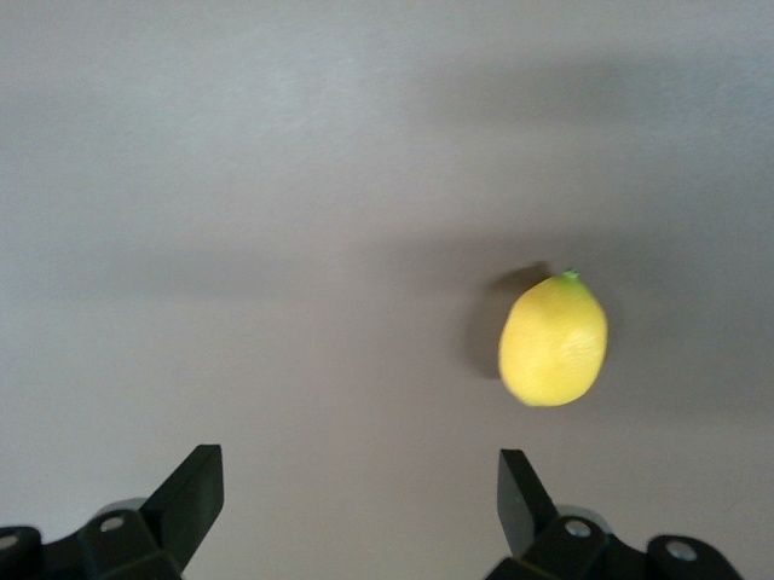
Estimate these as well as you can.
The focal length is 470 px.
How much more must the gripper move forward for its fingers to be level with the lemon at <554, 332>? 0.120 m.
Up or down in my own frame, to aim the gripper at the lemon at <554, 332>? The gripper should go up.
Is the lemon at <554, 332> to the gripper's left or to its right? I'd say right.
